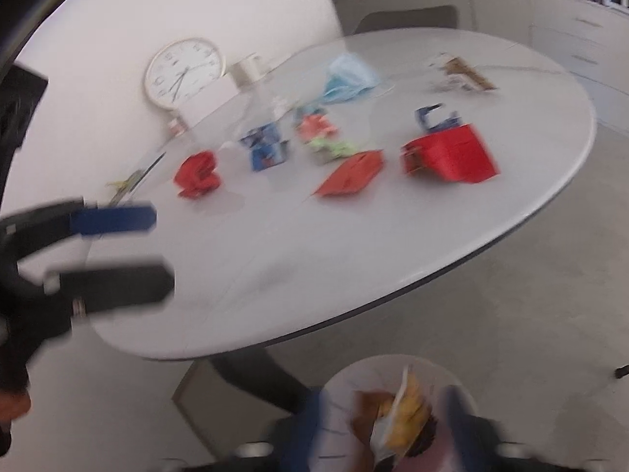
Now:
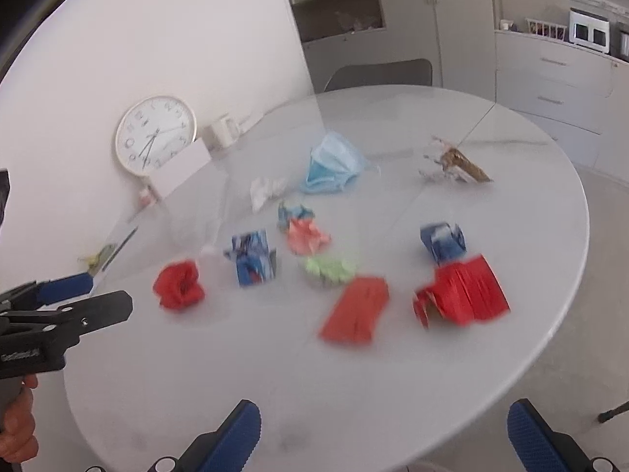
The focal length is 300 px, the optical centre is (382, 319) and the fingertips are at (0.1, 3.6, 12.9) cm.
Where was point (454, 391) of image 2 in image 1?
[436, 235]
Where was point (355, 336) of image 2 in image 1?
[345, 189]
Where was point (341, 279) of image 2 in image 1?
[342, 154]
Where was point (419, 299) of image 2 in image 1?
[406, 157]
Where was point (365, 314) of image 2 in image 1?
[357, 173]
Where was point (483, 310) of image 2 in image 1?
[470, 172]
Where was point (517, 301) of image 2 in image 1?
[508, 172]
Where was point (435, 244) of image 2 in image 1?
[427, 118]
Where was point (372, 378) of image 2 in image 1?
[361, 226]
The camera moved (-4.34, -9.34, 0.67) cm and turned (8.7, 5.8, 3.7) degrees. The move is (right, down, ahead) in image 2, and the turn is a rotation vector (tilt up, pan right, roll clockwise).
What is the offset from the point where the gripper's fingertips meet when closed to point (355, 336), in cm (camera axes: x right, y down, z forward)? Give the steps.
In image 1: (345, 189)
Lens distortion: too large to triangulate
Estimated depth ≈ 26.6 cm
Right of the camera = (x - centre x) · depth / focal length = (355 - 382) · 26.6 / 300 = -2.4 cm
Down from the camera = (y - centre y) · depth / focal length = (336 - 319) · 26.6 / 300 = 1.5 cm
Offset = (right, down, depth) - fingertips = (-2.4, 1.5, 26.6) - (0.1, 3.6, 12.9) = (-2.5, -2.1, 13.7) cm
Between the fingers? no
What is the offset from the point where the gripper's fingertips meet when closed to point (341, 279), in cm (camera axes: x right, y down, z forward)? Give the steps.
In image 1: (342, 154)
Lens distortion: too large to triangulate
Estimated depth ≈ 31.6 cm
Right of the camera = (x - centre x) · depth / focal length = (341 - 382) · 31.6 / 300 = -4.3 cm
Down from the camera = (y - centre y) · depth / focal length = (279 - 319) · 31.6 / 300 = -4.2 cm
Offset = (right, down, depth) - fingertips = (-4.3, -4.2, 31.6) - (0.1, 3.6, 12.9) = (-4.4, -7.8, 18.7) cm
Between the fingers? no
